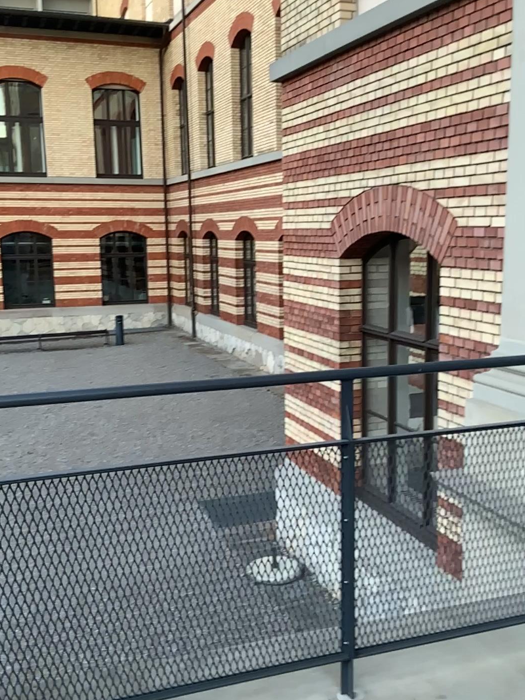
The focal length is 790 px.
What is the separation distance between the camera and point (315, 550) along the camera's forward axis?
2.36 metres

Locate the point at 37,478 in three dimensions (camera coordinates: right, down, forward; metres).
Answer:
(-0.58, 0.33, 2.05)

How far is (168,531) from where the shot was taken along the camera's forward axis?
7.21 feet

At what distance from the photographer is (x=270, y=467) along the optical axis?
2.27 metres

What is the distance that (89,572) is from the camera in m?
2.14

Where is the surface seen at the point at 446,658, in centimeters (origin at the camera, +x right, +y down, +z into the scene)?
(61, 102, 263)

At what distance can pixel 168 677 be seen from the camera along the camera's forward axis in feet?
7.44

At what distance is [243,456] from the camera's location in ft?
7.34

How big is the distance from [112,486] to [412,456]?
0.92 meters

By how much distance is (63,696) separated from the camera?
2166 millimetres

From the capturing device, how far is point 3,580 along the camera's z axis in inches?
81.6

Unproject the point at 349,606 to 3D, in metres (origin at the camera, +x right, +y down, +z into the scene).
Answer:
(0.26, 0.77, 2.40)

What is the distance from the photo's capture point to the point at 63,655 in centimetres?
215
